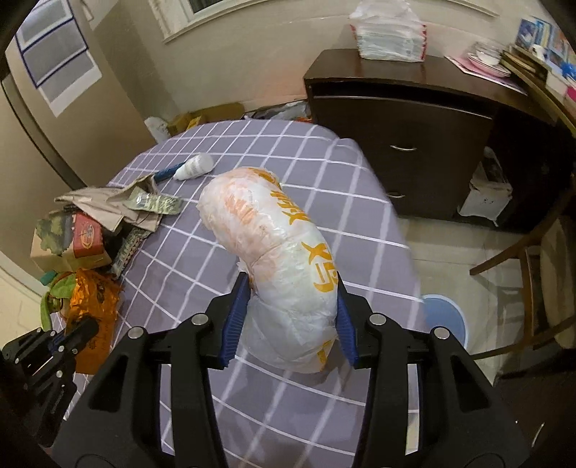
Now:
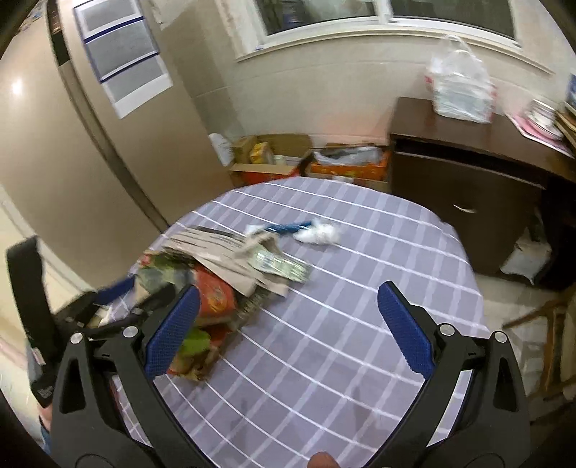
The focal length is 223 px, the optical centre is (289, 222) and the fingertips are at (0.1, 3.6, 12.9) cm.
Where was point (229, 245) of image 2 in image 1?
[112, 193]
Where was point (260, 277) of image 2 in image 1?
[133, 215]
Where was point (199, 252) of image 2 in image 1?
[80, 199]
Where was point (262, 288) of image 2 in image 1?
[133, 226]
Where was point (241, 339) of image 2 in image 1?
[124, 283]
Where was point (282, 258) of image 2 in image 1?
[156, 196]
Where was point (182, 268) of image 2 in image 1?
[67, 216]
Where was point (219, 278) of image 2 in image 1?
[92, 217]
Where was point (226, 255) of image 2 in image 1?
[104, 199]
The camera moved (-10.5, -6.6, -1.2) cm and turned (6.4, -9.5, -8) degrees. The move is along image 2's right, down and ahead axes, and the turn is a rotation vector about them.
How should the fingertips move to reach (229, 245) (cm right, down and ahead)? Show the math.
In image 1: (112, 193)
Lens distortion: too large to triangulate
Depth ≈ 25.1 cm
Right of the camera ≈ -6.9 cm
Down from the camera ≈ 2.7 cm
Offset = (right, down, depth) − fingertips = (-6.9, 2.7, 25.1) − (0.1, 3.6, 12.9) = (-7.0, -0.9, 12.2) cm
Between the fingers? no
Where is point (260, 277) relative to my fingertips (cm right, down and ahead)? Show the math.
In image 1: (133, 215)
Lens distortion: too large to triangulate
Depth ≈ 23.6 cm
Right of the camera ≈ -3.2 cm
Down from the camera ≈ 6.0 cm
Offset = (right, down, depth) − fingertips = (-3.2, 6.0, 23.6) − (0.1, 3.6, 12.9) = (-3.3, 2.4, 10.7) cm
Between the fingers? no
